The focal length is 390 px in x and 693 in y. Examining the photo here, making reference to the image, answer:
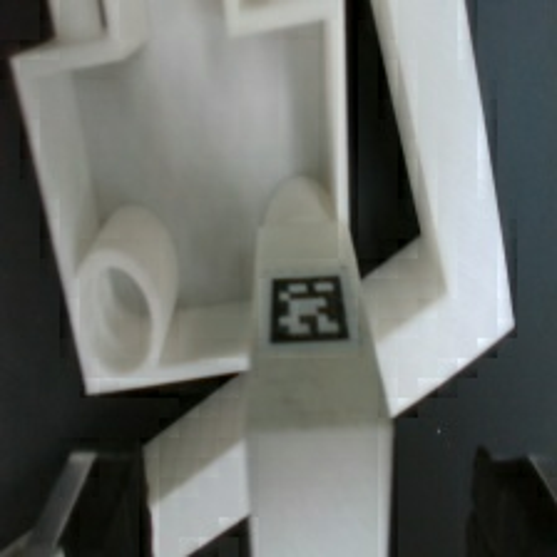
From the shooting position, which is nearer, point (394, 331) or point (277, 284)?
point (277, 284)

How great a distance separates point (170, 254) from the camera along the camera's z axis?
0.162 m

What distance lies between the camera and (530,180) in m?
0.162

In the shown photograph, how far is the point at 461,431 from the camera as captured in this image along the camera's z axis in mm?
193

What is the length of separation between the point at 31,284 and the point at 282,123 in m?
0.117

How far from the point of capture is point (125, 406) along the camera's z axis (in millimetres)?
189

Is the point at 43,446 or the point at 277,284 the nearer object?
the point at 277,284

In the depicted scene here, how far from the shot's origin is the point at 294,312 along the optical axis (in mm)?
102

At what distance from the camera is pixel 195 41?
148 millimetres

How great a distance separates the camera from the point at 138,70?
0.149m

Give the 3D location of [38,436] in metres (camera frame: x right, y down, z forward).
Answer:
(-0.119, 0.045, 0.193)

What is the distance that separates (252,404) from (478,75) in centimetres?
12.1

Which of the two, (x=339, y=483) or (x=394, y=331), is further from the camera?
(x=394, y=331)

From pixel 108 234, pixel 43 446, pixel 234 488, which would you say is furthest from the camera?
pixel 43 446

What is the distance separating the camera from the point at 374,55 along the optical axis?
149 mm

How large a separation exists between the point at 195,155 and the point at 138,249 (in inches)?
1.22

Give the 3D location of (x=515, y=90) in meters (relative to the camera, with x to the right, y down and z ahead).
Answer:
(0.091, -0.040, 0.153)

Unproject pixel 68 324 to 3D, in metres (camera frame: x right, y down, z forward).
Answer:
(-0.096, 0.013, 0.178)

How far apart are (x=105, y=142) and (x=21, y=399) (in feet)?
0.297

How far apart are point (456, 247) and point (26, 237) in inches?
6.75

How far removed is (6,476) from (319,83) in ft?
0.623

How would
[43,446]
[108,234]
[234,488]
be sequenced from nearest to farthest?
[108,234] → [234,488] → [43,446]

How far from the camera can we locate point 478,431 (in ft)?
0.633
